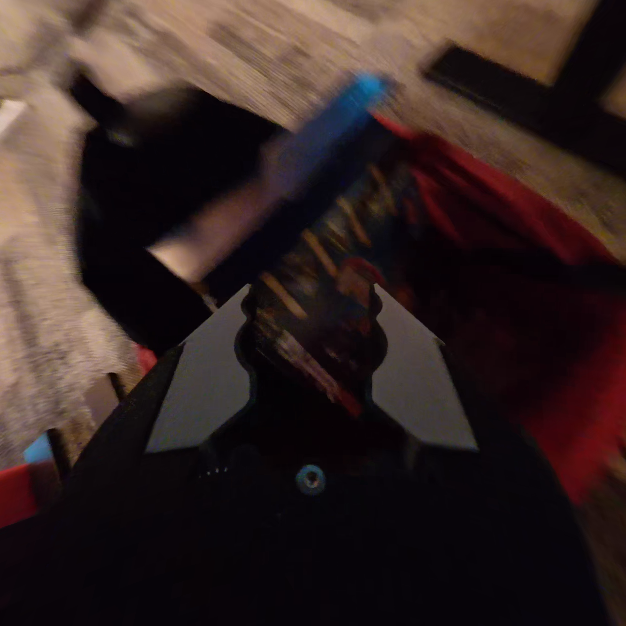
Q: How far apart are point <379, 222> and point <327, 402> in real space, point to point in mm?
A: 180
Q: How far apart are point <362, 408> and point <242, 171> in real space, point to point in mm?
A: 246
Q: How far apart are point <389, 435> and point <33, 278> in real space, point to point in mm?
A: 1148
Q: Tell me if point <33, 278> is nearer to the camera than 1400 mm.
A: Yes.
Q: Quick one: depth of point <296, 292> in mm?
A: 224
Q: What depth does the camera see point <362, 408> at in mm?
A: 266
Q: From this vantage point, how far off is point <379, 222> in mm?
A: 248
